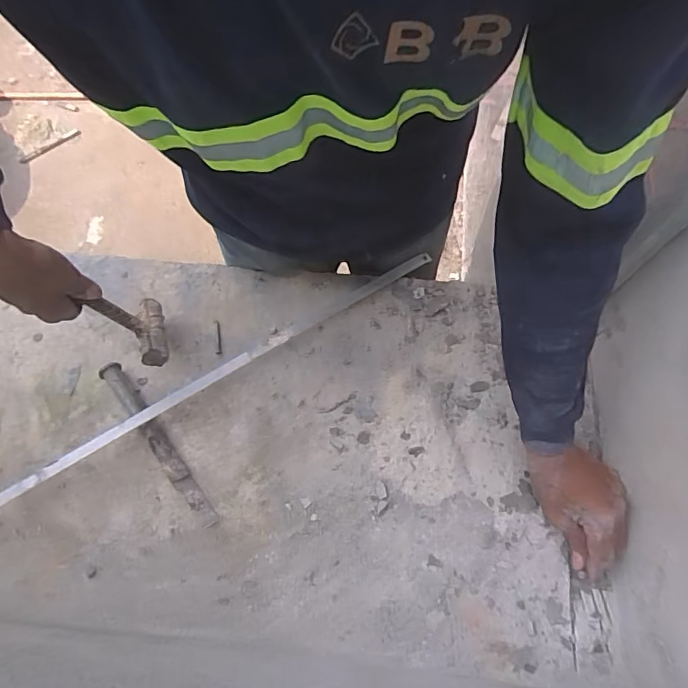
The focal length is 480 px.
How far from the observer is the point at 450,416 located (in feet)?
1.961

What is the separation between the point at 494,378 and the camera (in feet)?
1.974

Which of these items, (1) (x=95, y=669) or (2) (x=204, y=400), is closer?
(1) (x=95, y=669)

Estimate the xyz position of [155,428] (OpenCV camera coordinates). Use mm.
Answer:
(-235, 106, 599)

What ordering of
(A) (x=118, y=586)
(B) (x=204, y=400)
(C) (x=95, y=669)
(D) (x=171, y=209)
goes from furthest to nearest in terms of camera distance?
(D) (x=171, y=209) > (B) (x=204, y=400) > (A) (x=118, y=586) > (C) (x=95, y=669)

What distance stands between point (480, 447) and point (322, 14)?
1.558 feet

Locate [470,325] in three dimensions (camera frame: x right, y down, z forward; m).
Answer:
(0.170, -0.026, 0.647)

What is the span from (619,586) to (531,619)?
3.76 inches

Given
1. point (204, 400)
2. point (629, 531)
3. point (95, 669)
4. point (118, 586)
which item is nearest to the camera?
point (95, 669)

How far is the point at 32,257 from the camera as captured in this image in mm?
438

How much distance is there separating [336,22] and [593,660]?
590 mm

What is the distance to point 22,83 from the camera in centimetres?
181.3

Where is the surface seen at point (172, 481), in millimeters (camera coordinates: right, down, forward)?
(-202, 162, 566)

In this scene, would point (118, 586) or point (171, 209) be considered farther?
point (171, 209)

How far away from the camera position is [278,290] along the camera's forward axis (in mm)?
669

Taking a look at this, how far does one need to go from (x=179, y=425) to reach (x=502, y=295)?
0.421m

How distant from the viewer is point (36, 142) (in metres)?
1.723

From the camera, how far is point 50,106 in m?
1.778

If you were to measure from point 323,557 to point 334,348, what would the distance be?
0.837 ft

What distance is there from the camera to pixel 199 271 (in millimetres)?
688

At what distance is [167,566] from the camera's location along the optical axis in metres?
0.545

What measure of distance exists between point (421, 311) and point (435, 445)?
7.24 inches

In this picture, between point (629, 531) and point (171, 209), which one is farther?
point (171, 209)
